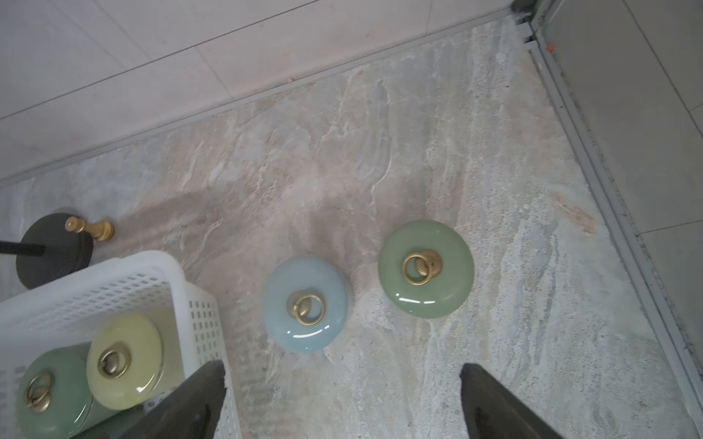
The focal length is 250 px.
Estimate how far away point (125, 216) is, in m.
0.38
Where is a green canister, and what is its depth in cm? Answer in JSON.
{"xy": [57, 407], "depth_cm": 23.4}
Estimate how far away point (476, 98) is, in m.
0.33
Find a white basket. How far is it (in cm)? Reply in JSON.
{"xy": [57, 316], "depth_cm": 26.0}
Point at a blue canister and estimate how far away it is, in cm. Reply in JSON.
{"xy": [308, 288], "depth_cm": 21.8}
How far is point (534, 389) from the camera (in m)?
0.26
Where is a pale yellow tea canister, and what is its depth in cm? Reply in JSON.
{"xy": [133, 364], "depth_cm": 22.1}
